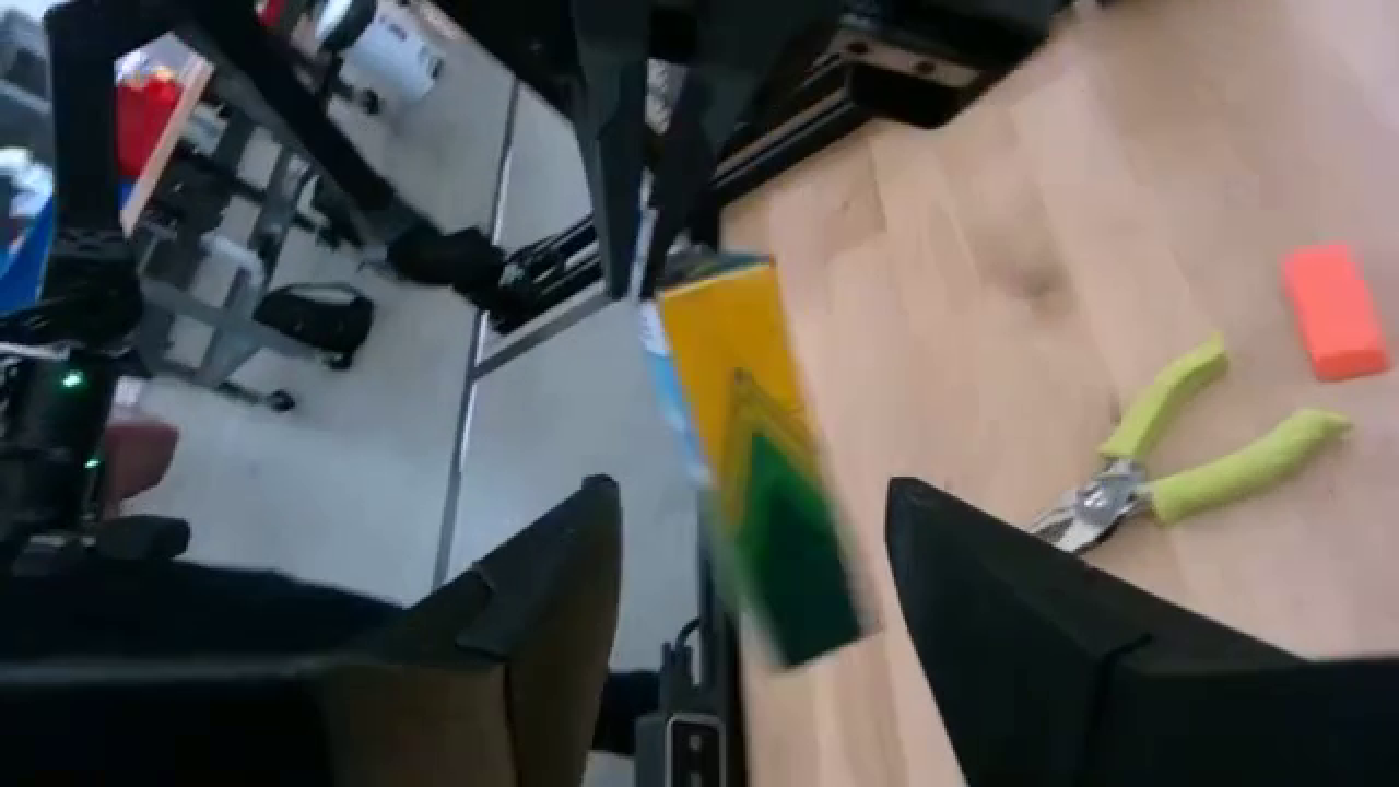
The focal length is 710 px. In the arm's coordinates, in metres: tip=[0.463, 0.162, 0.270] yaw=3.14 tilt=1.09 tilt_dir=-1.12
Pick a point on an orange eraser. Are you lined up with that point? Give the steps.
Orange eraser: pixel (1334, 304)
Spot straight below the gripper: (1161, 711)
Error right in the image ~ 0.112 m
Error up in the image ~ 0.145 m
Image right, in the arm's axes = (cos(yaw), sin(yaw)) = (cos(3.14), sin(3.14)) = (-1.000, 0.002)
Image up, in the arm's axes = (-sin(yaw), cos(yaw)) = (-0.002, -1.000)
Move = error right * image right + error up * image up = 0.112 * (-1.000, 0.002) + 0.145 * (-0.002, -1.000) = (-0.112, -0.145) m
Goal = tip + move = (0.463, 0.162) + (-0.112, -0.145) = (0.351, 0.017) m
Length of the move = sqrt((-0.112)**2 + (-0.145)**2) = 0.183 m
Lined up (within 0.02 m)? 0.183 >= 0.02, so no
